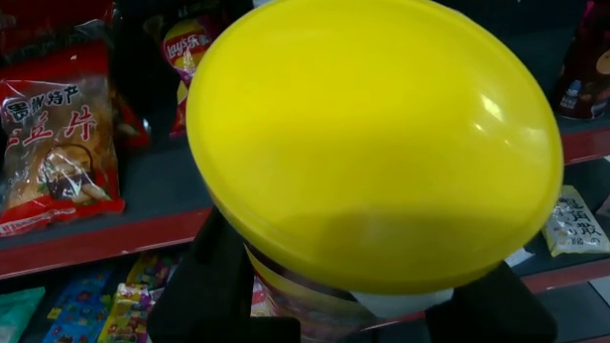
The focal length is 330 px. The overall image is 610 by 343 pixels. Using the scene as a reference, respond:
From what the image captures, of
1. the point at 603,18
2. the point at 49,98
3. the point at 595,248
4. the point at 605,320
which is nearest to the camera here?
the point at 603,18

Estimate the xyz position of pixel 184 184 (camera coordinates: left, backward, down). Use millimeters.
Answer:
(165, -444, 19)

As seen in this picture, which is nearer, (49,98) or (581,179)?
(49,98)

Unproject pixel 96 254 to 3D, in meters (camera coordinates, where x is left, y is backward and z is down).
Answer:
(0.273, -0.420, 0.109)

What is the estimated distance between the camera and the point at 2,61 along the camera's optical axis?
20.61 inches

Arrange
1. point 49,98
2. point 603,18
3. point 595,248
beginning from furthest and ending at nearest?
point 595,248 > point 49,98 > point 603,18

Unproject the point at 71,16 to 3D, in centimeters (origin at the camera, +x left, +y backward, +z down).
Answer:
(36.5, -51.1, -24.4)

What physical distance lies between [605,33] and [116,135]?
0.675 metres

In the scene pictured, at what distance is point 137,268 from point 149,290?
0.091m

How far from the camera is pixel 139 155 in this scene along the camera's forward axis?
0.520m

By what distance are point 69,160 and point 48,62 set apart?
0.573 feet

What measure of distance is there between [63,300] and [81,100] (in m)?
0.633

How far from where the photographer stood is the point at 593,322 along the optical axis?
38.82 inches

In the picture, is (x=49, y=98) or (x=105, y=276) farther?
(x=105, y=276)

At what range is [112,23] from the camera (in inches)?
20.62

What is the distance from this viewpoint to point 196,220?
0.403 m

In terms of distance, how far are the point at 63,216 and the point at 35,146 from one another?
0.351ft

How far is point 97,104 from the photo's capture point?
47.1 cm

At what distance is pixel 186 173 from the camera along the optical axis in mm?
463

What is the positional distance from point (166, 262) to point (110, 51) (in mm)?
540

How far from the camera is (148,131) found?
0.553 metres

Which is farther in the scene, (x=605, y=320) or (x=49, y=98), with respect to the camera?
(x=605, y=320)

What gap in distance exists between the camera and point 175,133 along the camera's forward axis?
54.4 centimetres
